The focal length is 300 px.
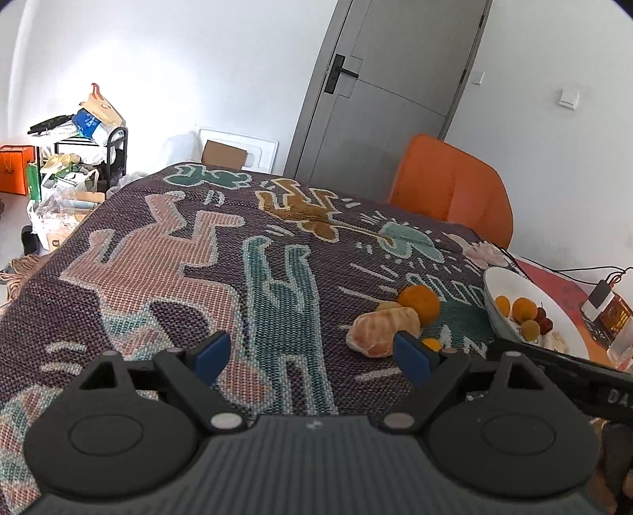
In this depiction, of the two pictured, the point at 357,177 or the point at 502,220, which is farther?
the point at 357,177

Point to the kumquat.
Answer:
(432, 343)

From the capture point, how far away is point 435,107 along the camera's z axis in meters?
1.49

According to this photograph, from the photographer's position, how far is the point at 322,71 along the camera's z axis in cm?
134.2

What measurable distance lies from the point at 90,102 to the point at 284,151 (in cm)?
122.7

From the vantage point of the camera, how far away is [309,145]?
5.208 ft

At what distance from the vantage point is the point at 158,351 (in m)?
0.17

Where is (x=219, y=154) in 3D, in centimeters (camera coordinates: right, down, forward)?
(-52.2, -61.4, 150.1)

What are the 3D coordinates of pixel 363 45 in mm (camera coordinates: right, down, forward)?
(276, -1193, 1264)

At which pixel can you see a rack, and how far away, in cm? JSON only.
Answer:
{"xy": [124, 146], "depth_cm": 139.2}

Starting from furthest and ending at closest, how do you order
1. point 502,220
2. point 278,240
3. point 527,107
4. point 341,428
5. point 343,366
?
point 527,107 → point 502,220 → point 278,240 → point 343,366 → point 341,428

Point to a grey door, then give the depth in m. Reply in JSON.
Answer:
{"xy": [379, 79], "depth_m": 1.387}

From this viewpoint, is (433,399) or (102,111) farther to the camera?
(102,111)

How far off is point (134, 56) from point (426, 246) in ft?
5.89

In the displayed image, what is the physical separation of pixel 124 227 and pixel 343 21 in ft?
5.24

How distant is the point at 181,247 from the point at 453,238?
45.2cm

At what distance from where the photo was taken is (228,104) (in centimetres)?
140.2

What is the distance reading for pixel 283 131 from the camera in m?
1.53

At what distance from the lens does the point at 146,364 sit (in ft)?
0.28

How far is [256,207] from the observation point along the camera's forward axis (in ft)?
1.21
